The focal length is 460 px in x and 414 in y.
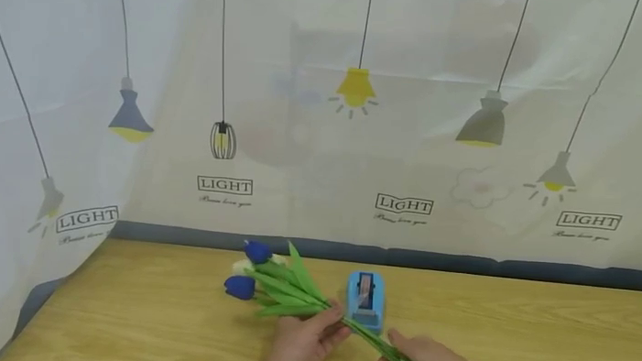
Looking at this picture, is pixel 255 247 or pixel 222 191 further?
pixel 222 191

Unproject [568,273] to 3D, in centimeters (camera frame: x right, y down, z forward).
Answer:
(40.9, 17.0, 79.6)

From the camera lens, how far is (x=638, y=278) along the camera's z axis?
2.560ft

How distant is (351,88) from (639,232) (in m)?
0.52

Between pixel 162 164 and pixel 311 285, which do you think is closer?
pixel 311 285

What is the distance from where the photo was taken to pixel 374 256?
0.81 meters

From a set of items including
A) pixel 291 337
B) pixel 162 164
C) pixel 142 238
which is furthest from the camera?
pixel 142 238

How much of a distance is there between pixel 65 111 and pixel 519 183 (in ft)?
2.10

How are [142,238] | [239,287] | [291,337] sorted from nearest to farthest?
[291,337]
[239,287]
[142,238]

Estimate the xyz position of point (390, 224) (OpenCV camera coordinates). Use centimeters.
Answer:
(11.3, 7.9, 76.7)

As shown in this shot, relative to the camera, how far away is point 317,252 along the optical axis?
0.82 metres

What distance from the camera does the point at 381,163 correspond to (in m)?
0.71

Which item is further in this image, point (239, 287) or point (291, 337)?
point (239, 287)

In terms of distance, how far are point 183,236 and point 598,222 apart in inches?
26.81

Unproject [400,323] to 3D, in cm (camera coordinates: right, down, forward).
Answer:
(11.3, 22.7, 67.9)

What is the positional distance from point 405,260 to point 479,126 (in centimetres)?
29.8

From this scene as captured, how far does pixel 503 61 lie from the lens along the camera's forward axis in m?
0.60

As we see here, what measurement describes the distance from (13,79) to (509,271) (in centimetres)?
78.6

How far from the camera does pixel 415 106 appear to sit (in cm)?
64.7

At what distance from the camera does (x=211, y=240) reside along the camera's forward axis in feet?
2.70

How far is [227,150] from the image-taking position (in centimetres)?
71.1

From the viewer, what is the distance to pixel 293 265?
2.138 ft

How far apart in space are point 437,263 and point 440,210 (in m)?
0.13
